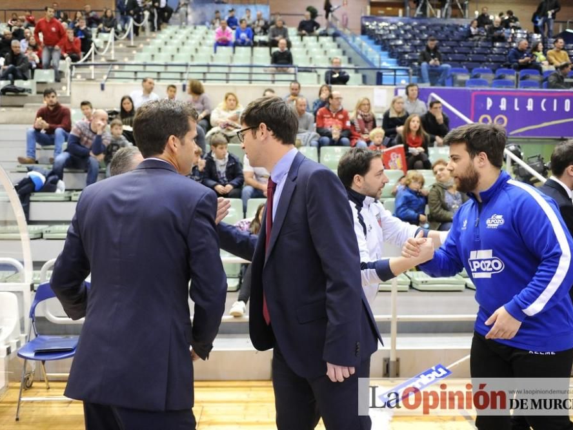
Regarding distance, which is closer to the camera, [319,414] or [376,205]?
[319,414]

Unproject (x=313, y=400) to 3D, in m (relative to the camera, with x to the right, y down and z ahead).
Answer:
(0.09, 0.64, 2.09)

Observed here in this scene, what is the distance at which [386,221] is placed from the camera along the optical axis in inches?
119

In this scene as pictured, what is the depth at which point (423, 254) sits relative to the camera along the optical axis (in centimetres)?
224

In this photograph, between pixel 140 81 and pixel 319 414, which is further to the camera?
pixel 140 81

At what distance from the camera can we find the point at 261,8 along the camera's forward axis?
825 inches

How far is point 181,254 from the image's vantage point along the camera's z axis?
182 centimetres

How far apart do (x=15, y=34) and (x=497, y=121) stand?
10.4m

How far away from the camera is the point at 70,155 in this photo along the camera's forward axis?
7032mm

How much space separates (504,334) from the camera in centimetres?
214

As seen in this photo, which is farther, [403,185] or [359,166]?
[403,185]

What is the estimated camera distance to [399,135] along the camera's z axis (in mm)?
7637

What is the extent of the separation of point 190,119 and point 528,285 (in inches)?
51.5

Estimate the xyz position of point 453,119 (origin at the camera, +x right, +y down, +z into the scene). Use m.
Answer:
(2.64, -1.50, 9.50)

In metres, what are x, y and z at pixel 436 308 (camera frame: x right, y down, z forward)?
(1.21, 0.76, 4.85)

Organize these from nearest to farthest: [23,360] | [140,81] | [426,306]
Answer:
[23,360] → [426,306] → [140,81]

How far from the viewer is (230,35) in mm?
14299

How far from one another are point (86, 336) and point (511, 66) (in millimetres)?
13501

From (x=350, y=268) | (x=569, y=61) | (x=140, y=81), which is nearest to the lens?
(x=350, y=268)

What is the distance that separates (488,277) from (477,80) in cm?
946

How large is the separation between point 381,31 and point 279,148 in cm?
1620

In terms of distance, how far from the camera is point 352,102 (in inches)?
412

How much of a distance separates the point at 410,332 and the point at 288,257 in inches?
117
